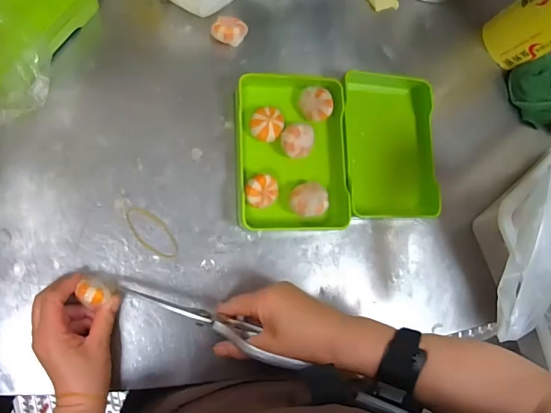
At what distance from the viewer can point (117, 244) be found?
45.9 cm

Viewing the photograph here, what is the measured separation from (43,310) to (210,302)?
0.173 m

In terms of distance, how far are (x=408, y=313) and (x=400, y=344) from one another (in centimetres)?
18.9

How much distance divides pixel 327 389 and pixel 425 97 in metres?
0.372

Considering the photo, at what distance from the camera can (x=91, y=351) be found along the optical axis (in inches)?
15.33

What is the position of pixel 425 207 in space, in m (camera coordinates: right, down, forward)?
(0.186, 0.001, 0.548)

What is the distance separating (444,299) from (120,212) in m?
0.404

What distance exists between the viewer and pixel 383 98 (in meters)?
0.547

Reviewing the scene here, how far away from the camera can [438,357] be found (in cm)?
35.5

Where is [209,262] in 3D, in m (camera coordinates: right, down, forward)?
(-0.069, 0.059, 0.480)

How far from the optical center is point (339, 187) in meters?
0.507

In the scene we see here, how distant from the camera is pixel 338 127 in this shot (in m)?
0.509

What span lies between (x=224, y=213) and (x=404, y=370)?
248mm

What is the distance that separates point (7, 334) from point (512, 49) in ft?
2.442

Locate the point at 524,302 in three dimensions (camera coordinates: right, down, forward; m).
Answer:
(0.239, 0.088, 0.384)

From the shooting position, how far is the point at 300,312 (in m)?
0.404

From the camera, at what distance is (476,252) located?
570 millimetres

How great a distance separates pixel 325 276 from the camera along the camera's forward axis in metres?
0.511
